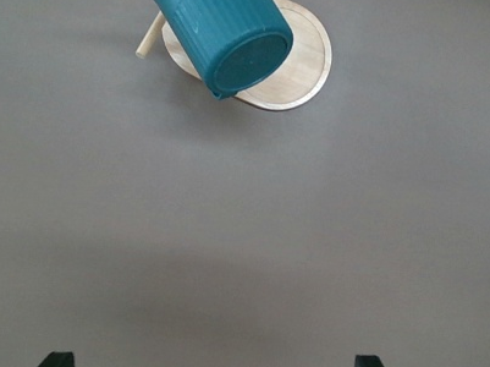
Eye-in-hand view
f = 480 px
I need the distance from the fingertips to the cup at 219,15. Report lengths in mm. Tell me briefly. The cup at 219,15 sits 243 millimetres from the gripper's fingertips.
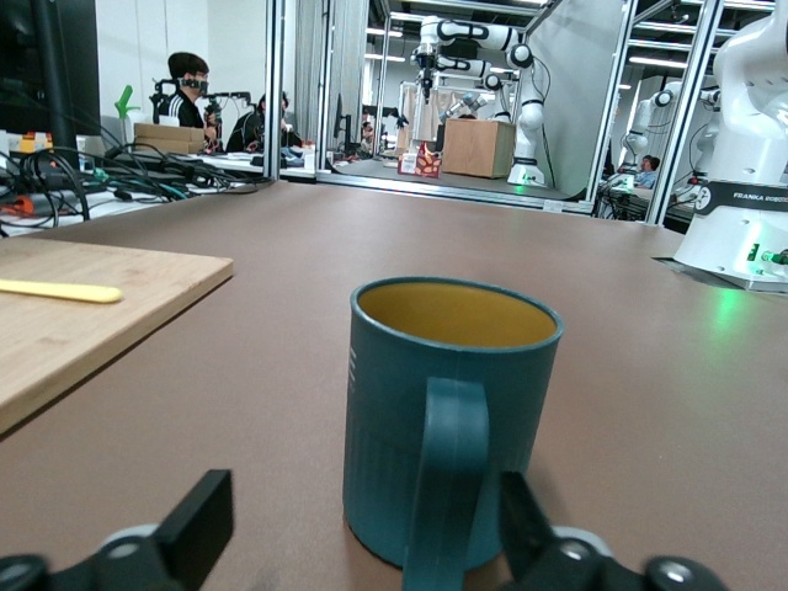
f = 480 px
I need the distance from the fingertips to the board at 73,320. Report lengths in mm. Tell me briefly. The board at 73,320 sits 266 millimetres from the gripper's fingertips.
